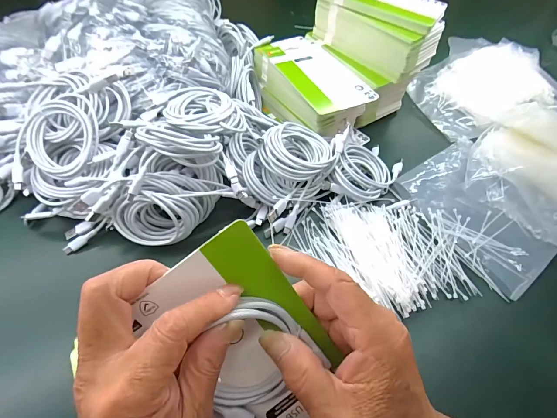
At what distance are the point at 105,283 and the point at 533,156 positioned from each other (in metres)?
0.565

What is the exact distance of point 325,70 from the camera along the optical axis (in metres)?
0.516

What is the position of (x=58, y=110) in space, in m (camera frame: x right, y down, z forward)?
(-0.247, -0.111, 0.375)

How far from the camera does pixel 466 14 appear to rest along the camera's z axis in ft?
4.010

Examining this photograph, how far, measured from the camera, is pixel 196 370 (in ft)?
0.623

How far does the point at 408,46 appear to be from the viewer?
46.6 centimetres

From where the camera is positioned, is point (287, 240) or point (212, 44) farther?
point (212, 44)

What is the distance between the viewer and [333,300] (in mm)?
196

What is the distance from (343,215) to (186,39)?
1.084 feet

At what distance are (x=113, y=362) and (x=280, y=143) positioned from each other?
0.317m

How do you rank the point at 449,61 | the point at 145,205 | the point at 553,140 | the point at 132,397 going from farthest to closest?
1. the point at 449,61
2. the point at 553,140
3. the point at 145,205
4. the point at 132,397

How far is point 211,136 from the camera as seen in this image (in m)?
0.395

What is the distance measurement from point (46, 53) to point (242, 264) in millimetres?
426

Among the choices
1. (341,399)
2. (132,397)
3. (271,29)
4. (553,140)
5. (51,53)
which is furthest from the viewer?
(271,29)

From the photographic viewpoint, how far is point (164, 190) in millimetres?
373

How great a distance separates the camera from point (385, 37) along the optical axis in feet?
1.591

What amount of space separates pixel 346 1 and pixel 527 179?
1.209 ft

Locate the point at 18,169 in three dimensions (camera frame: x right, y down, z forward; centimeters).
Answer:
(-28.9, -4.4, 37.2)

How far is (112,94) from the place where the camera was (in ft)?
1.341

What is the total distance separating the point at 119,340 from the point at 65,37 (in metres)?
0.432

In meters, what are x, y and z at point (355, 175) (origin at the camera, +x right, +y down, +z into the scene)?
(0.105, -0.046, 0.458)

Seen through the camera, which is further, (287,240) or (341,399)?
(287,240)

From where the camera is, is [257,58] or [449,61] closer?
[257,58]
